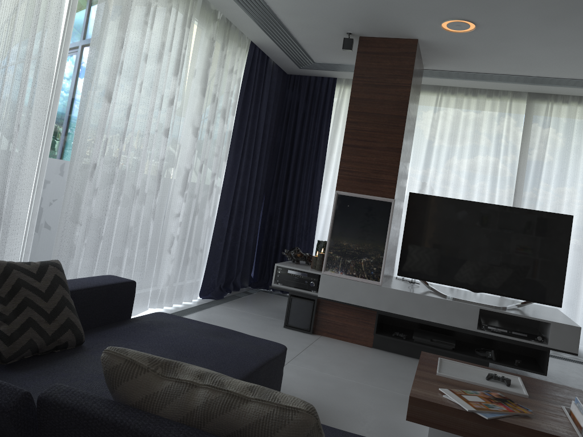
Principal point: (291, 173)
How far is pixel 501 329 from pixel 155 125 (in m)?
2.96

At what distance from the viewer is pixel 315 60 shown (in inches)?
207

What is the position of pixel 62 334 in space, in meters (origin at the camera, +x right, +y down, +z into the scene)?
(-0.88, 0.62, 1.94)

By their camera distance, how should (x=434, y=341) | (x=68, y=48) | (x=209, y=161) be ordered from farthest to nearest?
(x=209, y=161)
(x=434, y=341)
(x=68, y=48)

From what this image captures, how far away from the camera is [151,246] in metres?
3.90

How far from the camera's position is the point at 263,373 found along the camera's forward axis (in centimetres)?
231

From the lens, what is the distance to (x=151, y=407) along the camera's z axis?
0.97m

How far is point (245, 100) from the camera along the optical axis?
5090mm

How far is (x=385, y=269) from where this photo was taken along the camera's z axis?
164 inches

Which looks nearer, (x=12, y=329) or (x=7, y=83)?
(x=12, y=329)

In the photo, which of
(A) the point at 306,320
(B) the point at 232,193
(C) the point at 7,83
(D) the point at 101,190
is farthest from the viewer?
(B) the point at 232,193

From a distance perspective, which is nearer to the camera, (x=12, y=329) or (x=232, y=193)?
(x=12, y=329)

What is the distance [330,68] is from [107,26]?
2790 mm

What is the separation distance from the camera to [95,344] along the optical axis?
6.94 ft

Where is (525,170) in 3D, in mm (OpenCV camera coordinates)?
(2407, -33, 5166)

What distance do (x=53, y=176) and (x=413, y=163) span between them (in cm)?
372

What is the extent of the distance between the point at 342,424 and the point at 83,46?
271cm

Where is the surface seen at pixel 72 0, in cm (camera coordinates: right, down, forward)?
(-130, -103, 297)

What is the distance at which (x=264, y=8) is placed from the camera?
4.02 meters

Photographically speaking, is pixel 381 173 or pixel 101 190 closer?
pixel 101 190

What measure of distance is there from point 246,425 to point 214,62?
12.7 ft

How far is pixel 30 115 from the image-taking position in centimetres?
270

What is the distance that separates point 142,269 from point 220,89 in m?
1.80
